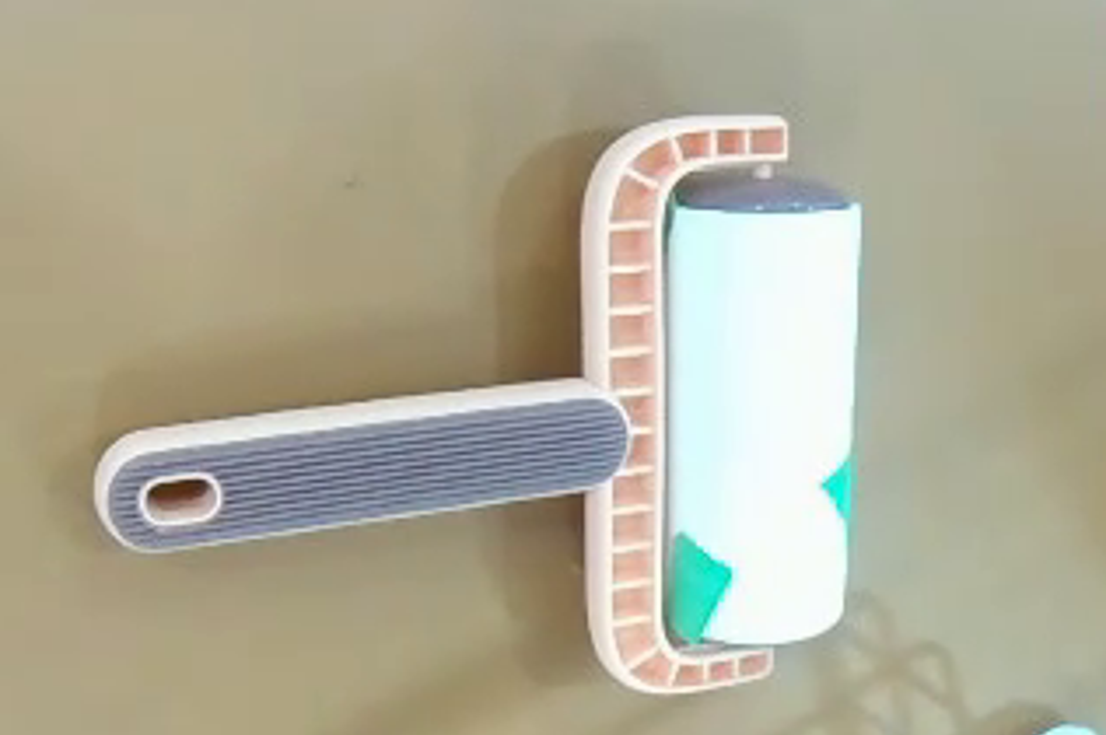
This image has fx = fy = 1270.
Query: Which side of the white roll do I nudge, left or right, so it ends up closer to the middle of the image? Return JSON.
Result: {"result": "right"}
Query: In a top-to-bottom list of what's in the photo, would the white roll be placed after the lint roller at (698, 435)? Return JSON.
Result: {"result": "no"}
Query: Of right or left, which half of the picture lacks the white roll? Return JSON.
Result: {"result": "left"}
